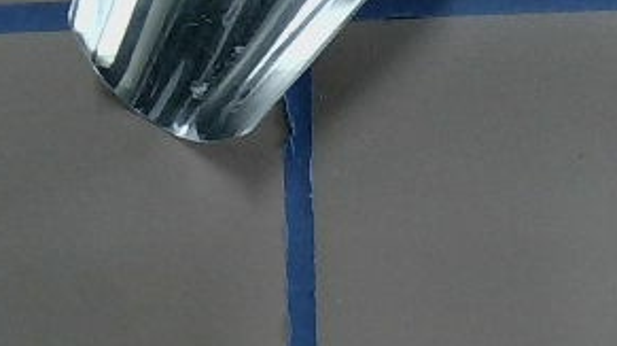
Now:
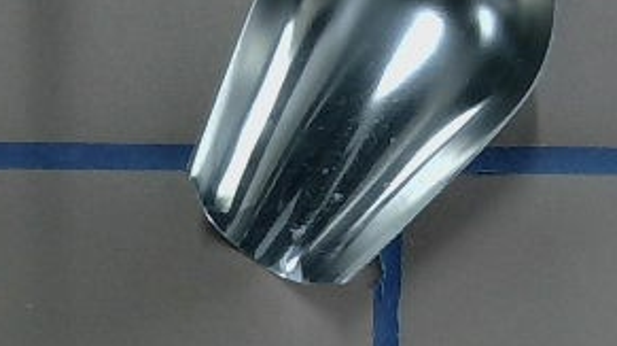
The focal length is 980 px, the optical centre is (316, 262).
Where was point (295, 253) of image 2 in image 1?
[192, 109]
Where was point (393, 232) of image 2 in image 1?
[292, 78]
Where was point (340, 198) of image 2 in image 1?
[238, 48]
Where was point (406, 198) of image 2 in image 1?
[306, 41]
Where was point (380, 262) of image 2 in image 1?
[288, 118]
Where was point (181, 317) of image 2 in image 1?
[79, 187]
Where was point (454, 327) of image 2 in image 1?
[370, 185]
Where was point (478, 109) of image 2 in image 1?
out of view
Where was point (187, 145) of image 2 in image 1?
out of view
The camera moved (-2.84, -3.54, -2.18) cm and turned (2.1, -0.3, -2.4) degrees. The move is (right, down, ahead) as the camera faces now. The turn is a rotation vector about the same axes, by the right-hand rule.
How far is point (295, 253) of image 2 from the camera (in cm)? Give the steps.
Same point in image 1: (192, 109)
Lens distortion: small
Corrected for the turn = (192, 109) rotated by (-2.1, 0.3, 2.4) degrees = (204, 141)
Shift in y = 141 - 253 = -112 px
Pixels from centre = 141 - 262 = -121 px
Depth = (focal length · move down - pixels from centre · move ahead) / shift = (980 · (-3.54) - (-121) · (-2.18)) / (-112) = (-3469.2 - 263.78) / (-112) = -3732.98 / (-112) = 33.3 cm
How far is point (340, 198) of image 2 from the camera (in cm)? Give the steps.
Same point in image 1: (238, 48)
Lens distortion: small
Corrected for the turn = (238, 48) rotated by (-2.1, 0.3, 2.4) degrees = (252, 82)
Shift in y = 82 - 198 = -116 px
Pixels from centre = 82 - 262 = -180 px
Depth = (focal length · move down - pixels from centre · move ahead) / shift = (980 · (-3.54) - (-180) · (-2.18)) / (-116) = (-3469.2 - 392.4) / (-116) = -3861.6 / (-116) = 33.3 cm
